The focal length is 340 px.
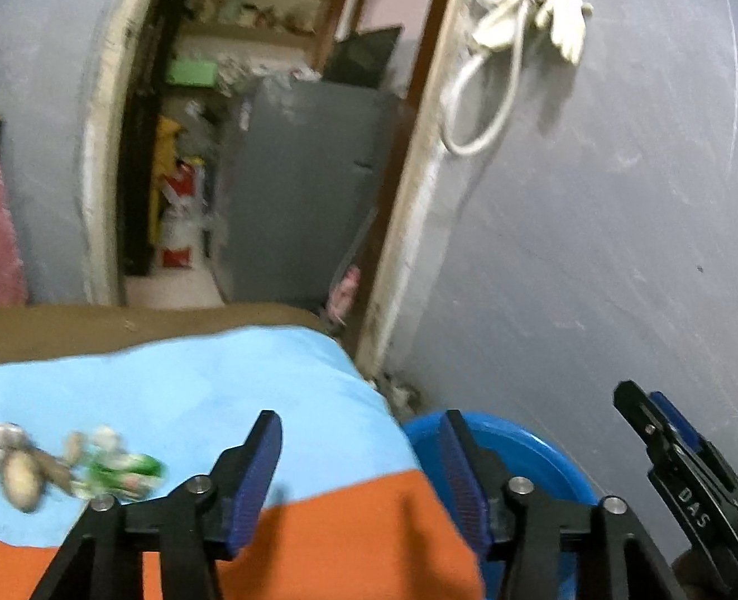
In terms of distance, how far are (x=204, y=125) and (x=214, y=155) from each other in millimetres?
155

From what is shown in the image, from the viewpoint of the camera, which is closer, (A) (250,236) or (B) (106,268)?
(B) (106,268)

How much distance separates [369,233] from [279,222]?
31.4 cm

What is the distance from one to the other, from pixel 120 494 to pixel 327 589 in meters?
0.11

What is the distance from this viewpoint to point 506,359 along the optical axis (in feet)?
2.38

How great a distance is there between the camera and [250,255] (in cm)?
108.4

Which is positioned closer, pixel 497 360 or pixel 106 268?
pixel 106 268

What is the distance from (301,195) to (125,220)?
79.7 centimetres

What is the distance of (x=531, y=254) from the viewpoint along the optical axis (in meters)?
0.67

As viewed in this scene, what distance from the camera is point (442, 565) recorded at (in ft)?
0.42

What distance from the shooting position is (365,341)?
1.00 metres

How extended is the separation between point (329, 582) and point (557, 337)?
0.64m

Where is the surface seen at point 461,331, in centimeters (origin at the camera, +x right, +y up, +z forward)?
(23.8, -7.7, 85.2)

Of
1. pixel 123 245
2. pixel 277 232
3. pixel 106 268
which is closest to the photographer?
pixel 106 268

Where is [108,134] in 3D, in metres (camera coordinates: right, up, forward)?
(-0.466, 0.315, 0.433)

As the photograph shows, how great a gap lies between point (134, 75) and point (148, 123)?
75.3cm

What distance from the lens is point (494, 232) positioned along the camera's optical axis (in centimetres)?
75.7

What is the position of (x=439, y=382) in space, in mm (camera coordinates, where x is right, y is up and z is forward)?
(198, -228, 927)

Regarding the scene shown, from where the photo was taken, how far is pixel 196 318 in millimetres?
263

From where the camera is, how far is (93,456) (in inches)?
4.75

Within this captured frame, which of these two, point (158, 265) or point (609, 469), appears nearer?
point (609, 469)

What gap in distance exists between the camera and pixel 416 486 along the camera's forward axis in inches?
6.48

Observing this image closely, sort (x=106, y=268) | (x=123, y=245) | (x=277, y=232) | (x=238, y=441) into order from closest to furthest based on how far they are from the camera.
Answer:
1. (x=238, y=441)
2. (x=106, y=268)
3. (x=123, y=245)
4. (x=277, y=232)
